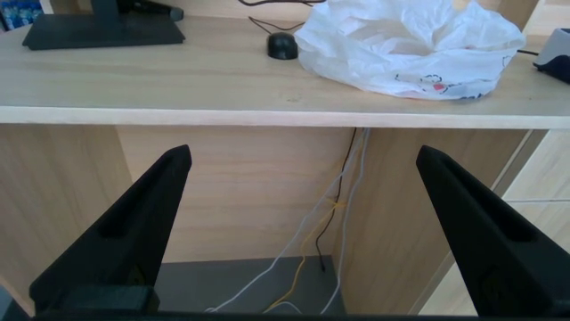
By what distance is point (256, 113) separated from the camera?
31.9 centimetres

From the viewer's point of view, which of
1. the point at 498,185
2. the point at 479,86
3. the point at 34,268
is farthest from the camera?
the point at 34,268

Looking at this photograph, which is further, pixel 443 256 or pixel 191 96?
pixel 443 256

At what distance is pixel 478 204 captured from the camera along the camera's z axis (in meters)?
0.096

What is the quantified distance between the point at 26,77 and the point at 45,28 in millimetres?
194

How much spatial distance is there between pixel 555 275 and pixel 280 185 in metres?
0.945

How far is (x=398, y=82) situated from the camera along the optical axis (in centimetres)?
35.8

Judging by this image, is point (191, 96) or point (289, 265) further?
point (289, 265)

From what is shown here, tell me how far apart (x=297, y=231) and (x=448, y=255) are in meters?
0.666

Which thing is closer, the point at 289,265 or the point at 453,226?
the point at 453,226

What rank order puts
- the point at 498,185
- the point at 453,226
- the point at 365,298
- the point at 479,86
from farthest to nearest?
1. the point at 365,298
2. the point at 498,185
3. the point at 479,86
4. the point at 453,226

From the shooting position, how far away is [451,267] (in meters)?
0.563

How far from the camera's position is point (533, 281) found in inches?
2.72

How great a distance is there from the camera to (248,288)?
115.1 centimetres

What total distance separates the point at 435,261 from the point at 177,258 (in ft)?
3.281

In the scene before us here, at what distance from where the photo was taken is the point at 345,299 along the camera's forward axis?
111.9cm

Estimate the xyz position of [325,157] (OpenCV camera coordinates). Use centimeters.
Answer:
(14.5, -3.9, 94.9)

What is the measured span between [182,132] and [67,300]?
836 mm

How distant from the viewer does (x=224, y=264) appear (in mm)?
1208

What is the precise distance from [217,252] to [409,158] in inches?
34.38

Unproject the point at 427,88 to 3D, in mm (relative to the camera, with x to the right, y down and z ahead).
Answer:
(184, -102, 363)

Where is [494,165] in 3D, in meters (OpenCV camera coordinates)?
(0.341, -0.008, 0.458)

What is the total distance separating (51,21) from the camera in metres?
0.516
